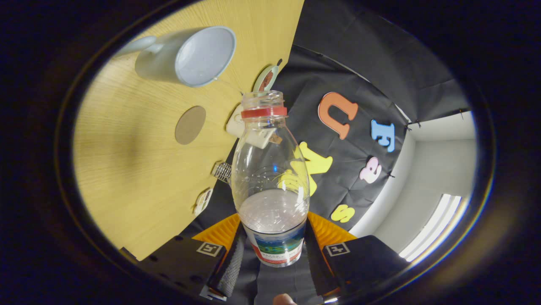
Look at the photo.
Depth difference? the white tag near <203, 201> vs. the round brown coaster near <190, 125>. [cm]

32.4 cm.

What's the range from the camera to the white block near <235, 123>? [cm]

46.9 cm.

Is the metal clip near <222, 171> further away from the camera than the spot at <182, 105>?

Yes.

how far away is the spot at <211, 83> from the camera in this shot
[cm]

27.7 cm.

The spot at <196, 159> closer than the spot at <360, 226>?

Yes.

what is distance between the metal clip near <222, 171> and the round brown coaster near <190, 125>
[cm]

34.7 cm.

What's farther from the viewpoint: the spot at <204, 114> or the spot at <385, 160>?

The spot at <385, 160>.

Where along the depth axis is the spot at <385, 171>, counting from the camera? [cm]

103.9 cm.

